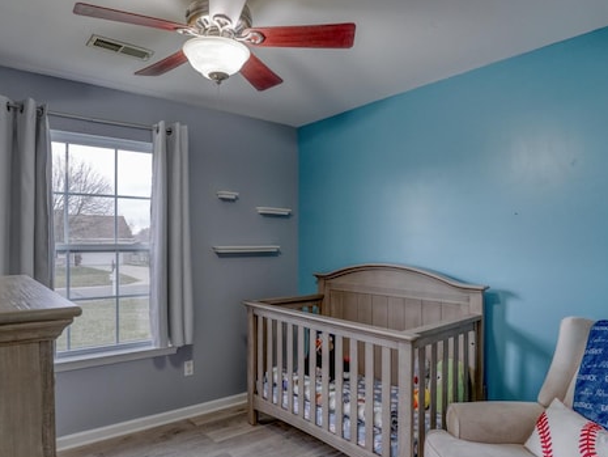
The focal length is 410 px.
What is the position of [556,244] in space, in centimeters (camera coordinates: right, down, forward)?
(133, 8, 231)

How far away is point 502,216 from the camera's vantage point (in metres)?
2.53

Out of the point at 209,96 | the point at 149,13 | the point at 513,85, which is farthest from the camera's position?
the point at 209,96

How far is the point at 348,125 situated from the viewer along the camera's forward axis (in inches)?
134

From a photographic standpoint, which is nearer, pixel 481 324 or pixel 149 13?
pixel 149 13

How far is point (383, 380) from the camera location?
2.11 metres

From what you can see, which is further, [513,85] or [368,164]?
[368,164]

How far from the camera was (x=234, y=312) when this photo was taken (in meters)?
3.36

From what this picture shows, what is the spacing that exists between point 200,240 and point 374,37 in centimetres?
188

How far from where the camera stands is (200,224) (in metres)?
3.18

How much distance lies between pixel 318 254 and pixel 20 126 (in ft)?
7.80

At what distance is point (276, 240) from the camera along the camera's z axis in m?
3.66

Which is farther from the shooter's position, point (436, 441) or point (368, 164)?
point (368, 164)

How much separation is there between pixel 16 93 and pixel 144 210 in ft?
3.50

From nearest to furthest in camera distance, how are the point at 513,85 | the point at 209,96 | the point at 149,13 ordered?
the point at 149,13
the point at 513,85
the point at 209,96

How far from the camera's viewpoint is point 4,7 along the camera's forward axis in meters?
1.79

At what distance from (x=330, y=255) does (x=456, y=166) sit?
49.6 inches

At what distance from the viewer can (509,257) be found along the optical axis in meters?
2.49

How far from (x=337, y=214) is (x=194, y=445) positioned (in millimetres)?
2001

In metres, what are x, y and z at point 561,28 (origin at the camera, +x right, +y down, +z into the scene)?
(1.26, -0.99, 2.17)

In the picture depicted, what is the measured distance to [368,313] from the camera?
122 inches

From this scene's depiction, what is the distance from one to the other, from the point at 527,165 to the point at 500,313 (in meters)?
0.86

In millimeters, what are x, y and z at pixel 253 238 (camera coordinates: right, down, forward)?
(-441, 90, 3494)
